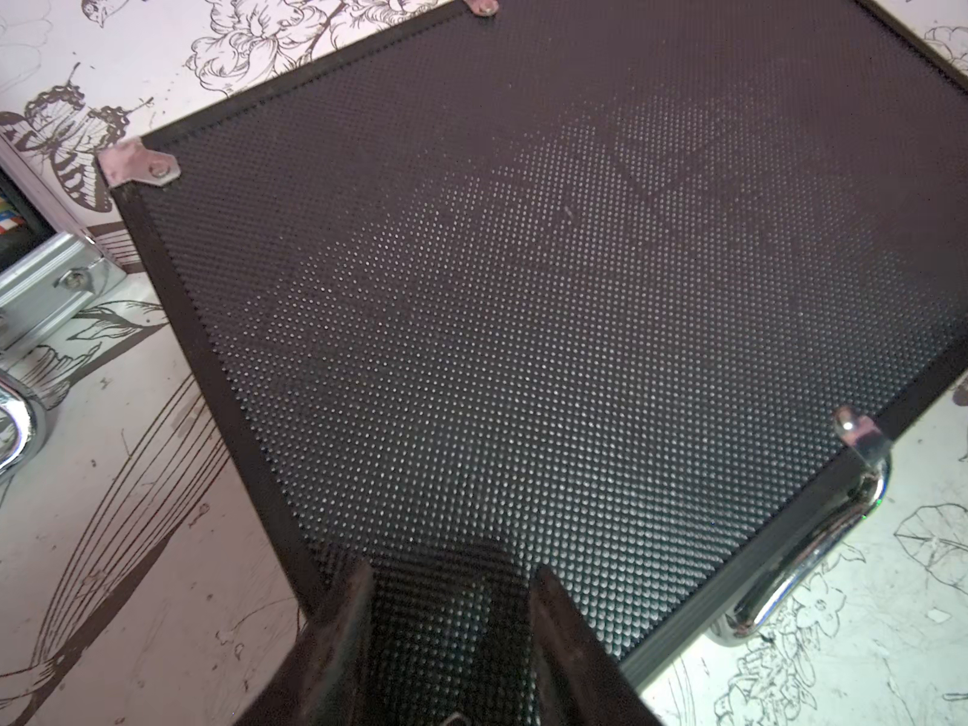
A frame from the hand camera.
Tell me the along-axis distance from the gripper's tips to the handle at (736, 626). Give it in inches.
1.3
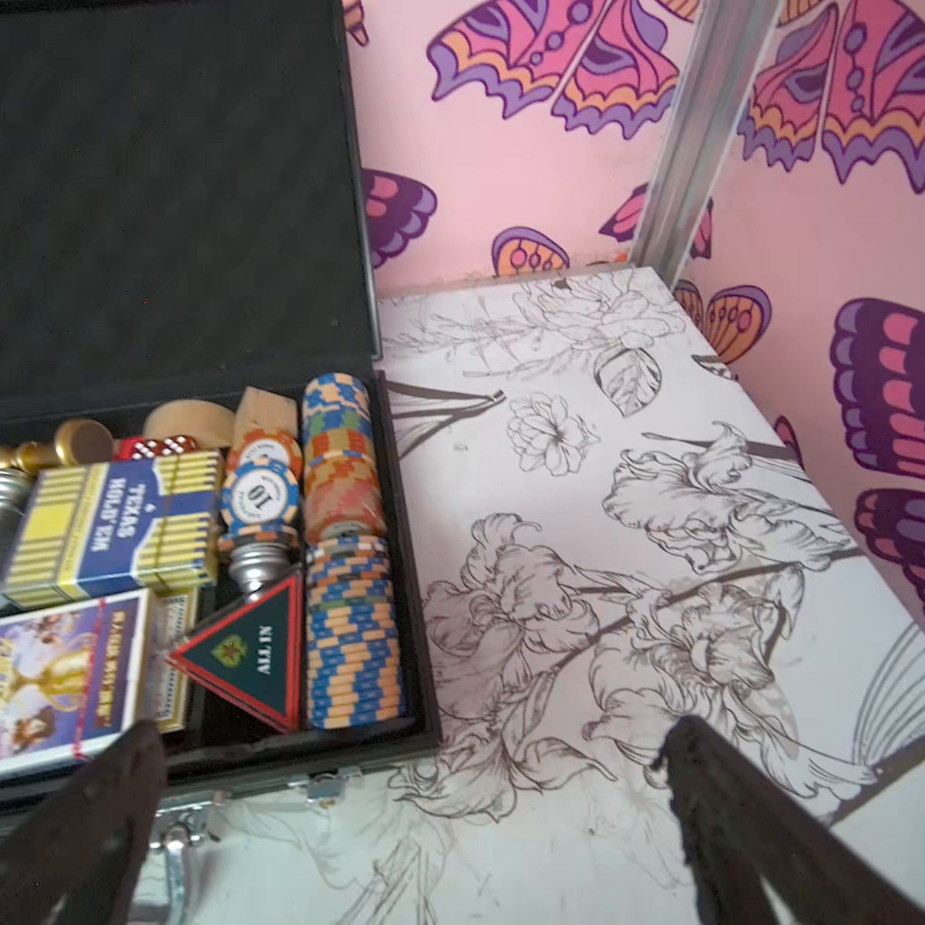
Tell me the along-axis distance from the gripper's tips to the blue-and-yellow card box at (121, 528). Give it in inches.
5.6
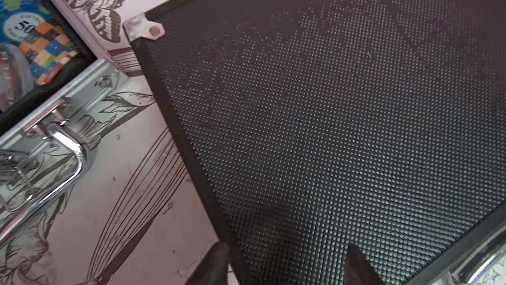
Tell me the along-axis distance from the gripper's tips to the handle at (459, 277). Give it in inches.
1.8
